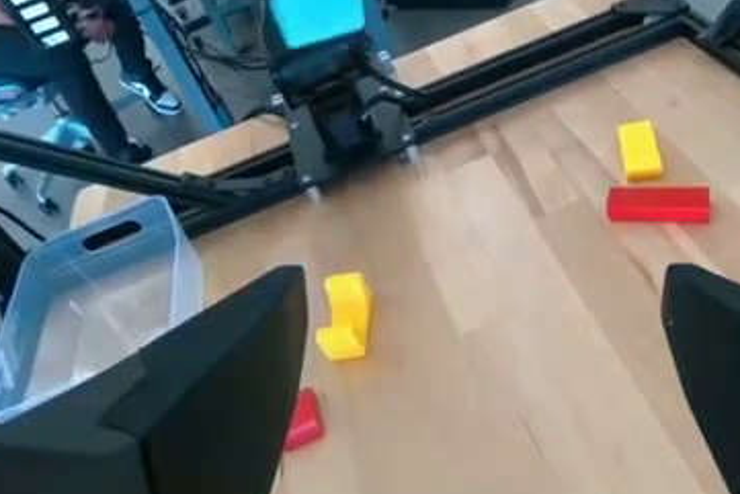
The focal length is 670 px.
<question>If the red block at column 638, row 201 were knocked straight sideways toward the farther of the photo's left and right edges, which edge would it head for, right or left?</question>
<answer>left</answer>
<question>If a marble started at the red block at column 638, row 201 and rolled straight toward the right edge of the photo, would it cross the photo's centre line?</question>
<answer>no</answer>
